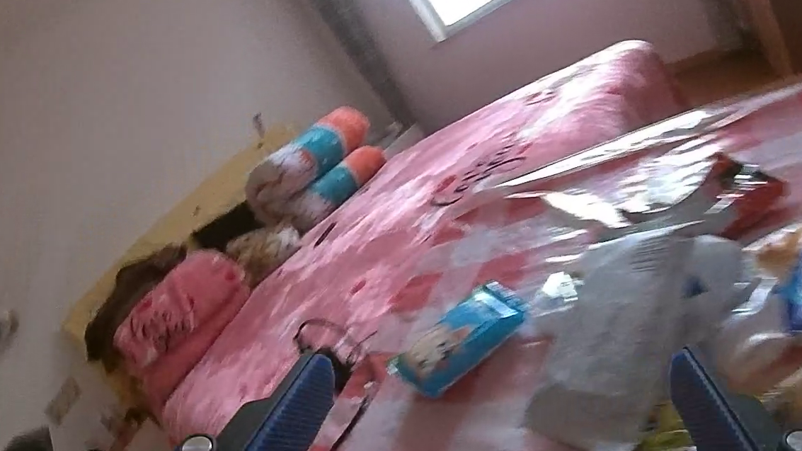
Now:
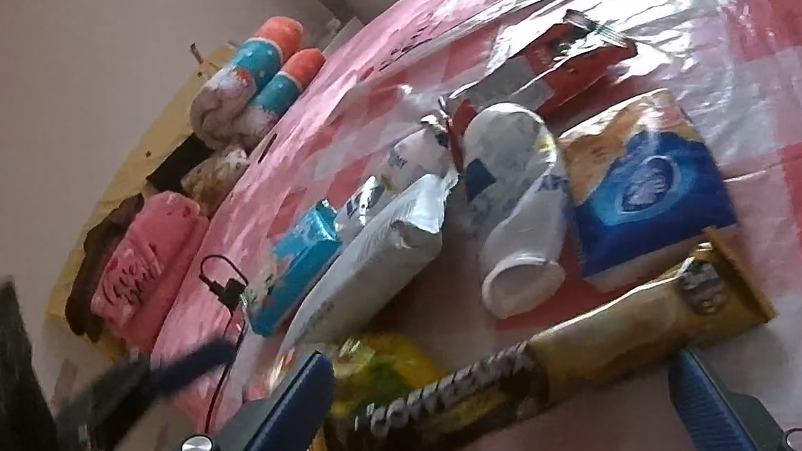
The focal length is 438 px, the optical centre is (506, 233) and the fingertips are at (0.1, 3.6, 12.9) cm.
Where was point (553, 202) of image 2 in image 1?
[772, 296]
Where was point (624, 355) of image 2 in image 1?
out of view
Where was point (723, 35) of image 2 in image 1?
out of view
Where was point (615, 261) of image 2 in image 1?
out of view
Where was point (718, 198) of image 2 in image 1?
out of view
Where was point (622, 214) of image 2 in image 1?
out of view
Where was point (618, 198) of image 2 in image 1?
out of view
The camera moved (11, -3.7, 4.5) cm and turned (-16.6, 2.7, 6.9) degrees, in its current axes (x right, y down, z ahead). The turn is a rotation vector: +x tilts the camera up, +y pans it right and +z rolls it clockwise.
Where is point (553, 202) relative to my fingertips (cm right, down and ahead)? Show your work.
Match in image 1: (772, 296)
Lens distortion: too large to triangulate
Estimated depth ≈ 15.4 cm
Right of the camera = (x - centre x) · depth / focal length = (553 - 506) · 15.4 / 438 = 1.7 cm
Down from the camera = (y - centre y) · depth / focal length = (202 - 233) · 15.4 / 438 = -1.1 cm
Offset = (right, down, depth) - fingertips = (1.7, -1.1, 15.4) - (0.1, 3.6, 12.9) = (1.6, -4.7, 2.5) cm
Between the fingers? no
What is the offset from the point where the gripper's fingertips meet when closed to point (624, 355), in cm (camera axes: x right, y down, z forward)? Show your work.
Match in image 1: out of view, so can't triangulate
Estimated depth ≈ 11.7 cm
Right of the camera ≈ 3.3 cm
Down from the camera ≈ 3.4 cm
Offset = (right, down, depth) - fingertips = (3.3, 3.4, 11.7) - (0.1, 3.6, 12.9) = (3.2, -0.2, -1.2) cm
Between the fingers? maybe
